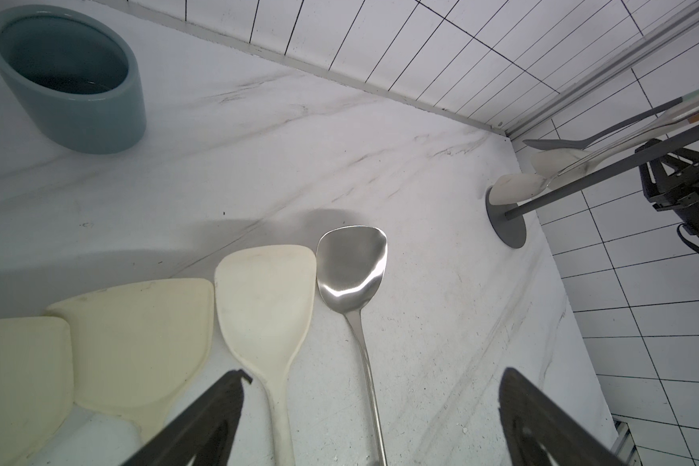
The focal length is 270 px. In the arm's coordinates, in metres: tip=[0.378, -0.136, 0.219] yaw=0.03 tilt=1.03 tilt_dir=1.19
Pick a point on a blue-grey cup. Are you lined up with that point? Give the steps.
Blue-grey cup: pixel (68, 79)
Going straight down, the gripper lands at: (242, 368)
Error right in the image: about -0.178 m
Error up in the image: about 0.205 m
Image right, in the arm's axes = (cos(yaw), sin(yaw)) = (cos(0.03), sin(0.03)) = (1.000, 0.030)
Image up, in the arm's axes = (-sin(yaw), cos(yaw)) = (-0.030, 1.000)
Move = error right * image right + error up * image up = -0.178 * (1.000, 0.030) + 0.205 * (-0.030, 1.000) = (-0.184, 0.200) m
Target = tip + move = (0.378, -0.136) + (-0.184, 0.200) = (0.194, 0.064) m
Distance to move = sqrt((-0.184)^2 + 0.200^2) = 0.272 m
Lined up (within 0.02 m)? 0.272 >= 0.02, so no
